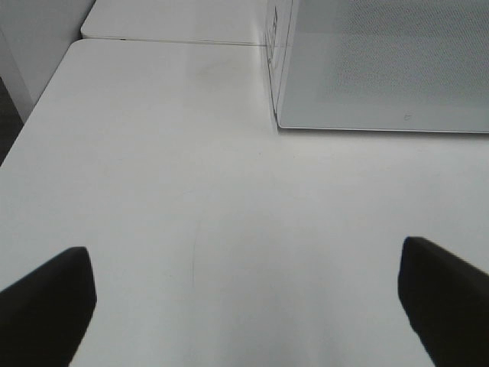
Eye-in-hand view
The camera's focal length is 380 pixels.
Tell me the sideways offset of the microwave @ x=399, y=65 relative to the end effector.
My estimate is 7.6 inches to the right.
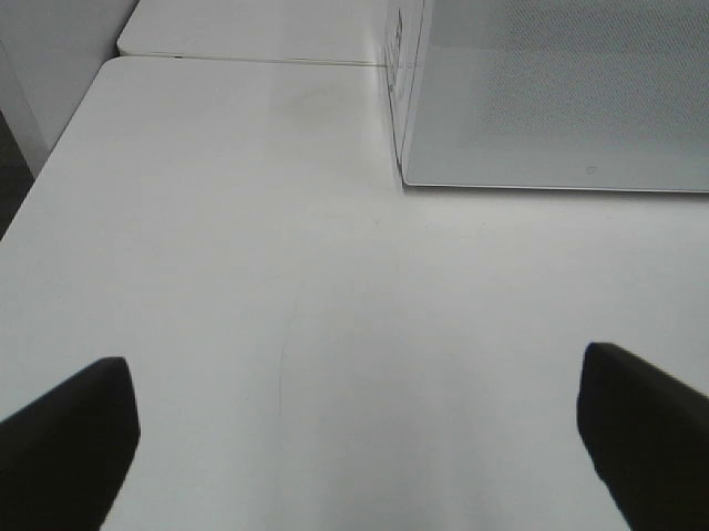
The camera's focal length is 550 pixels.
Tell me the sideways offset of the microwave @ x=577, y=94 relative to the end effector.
My estimate is 7.5 inches to the right.
